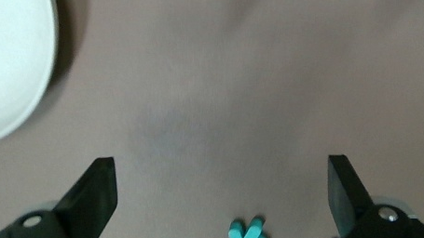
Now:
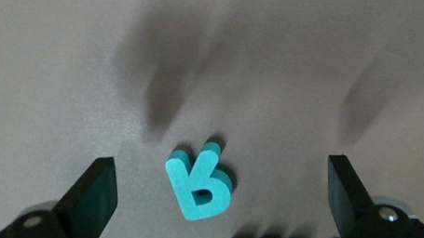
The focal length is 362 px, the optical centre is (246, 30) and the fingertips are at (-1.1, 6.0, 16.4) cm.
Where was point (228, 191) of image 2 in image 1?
out of view
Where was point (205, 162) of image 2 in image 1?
[252, 233]
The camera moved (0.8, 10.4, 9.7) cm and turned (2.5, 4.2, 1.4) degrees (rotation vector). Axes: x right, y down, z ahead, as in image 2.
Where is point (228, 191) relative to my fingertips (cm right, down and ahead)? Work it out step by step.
In image 1: out of view, so can't triangulate
Estimated depth ≈ 16.7 cm
Right of the camera = (x - centre x) × depth / focal length = (228 - 246) × 16.7 / 362 = -0.8 cm
Down from the camera = (y - centre y) × depth / focal length = (191 - 30) × 16.7 / 362 = 7.4 cm
Offset = (right, down, depth) - fingertips = (-0.8, 7.4, 16.7) - (-1.1, 6.0, 16.4) = (0.3, 1.4, 0.3) cm
Between the fingers? maybe
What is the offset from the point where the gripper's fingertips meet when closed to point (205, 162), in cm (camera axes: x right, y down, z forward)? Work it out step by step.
In image 1: (252, 233)
Lens distortion: small
Without the rotation = (252, 233) rotated by (-2.5, -4.2, -1.4) degrees = (231, 255)
Shift in y = 255 - 162 = 93 px
Pixels from centre = 255 - 30 = 225 px
Depth = (focal length × move down - pixels from centre × move ahead) / shift = (362 × 10.4 - 225 × 9.7) / 93 = (3764.8 - 2182.5) / 93 = 1582.3 / 93 = 17.0 cm
Right of the camera = (x - centre x) × depth / focal length = (205 - 246) × 17.0 / 362 = -1.9 cm
Down from the camera = (y - centre y) × depth / focal length = (162 - 30) × 17.0 / 362 = 6.2 cm
Offset = (right, down, depth) - fingertips = (-1.9, 6.2, 17.0) - (-1.1, 6.0, 16.4) = (-0.8, 0.2, 0.6) cm
Between the fingers? maybe
